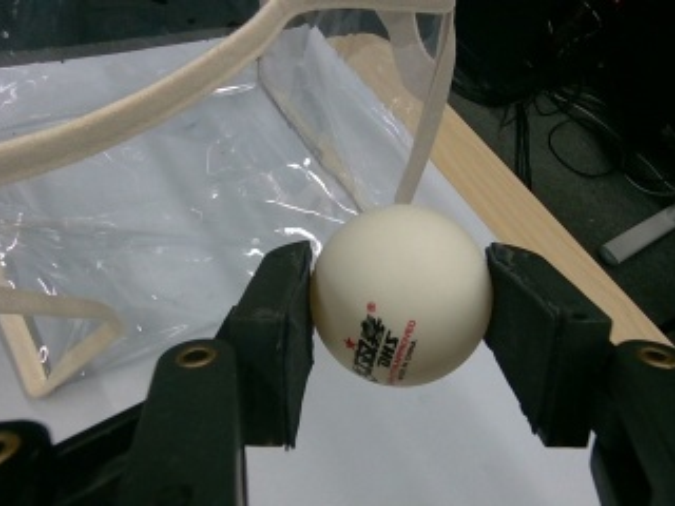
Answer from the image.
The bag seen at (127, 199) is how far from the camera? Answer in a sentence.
The z-distance from the camera to the bag seen at (127, 199) is 0.332 meters.
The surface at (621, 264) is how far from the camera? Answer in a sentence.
The z-distance from the camera to the surface at (621, 264) is 1.284 meters.
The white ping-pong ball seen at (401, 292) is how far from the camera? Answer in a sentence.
The z-distance from the camera to the white ping-pong ball seen at (401, 292) is 0.073 meters.
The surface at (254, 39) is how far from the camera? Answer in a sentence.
The z-distance from the camera to the surface at (254, 39) is 0.144 meters.
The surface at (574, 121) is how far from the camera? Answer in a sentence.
The z-distance from the camera to the surface at (574, 121) is 1.630 meters.
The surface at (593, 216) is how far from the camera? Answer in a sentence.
The z-distance from the camera to the surface at (593, 216) is 1.379 meters.
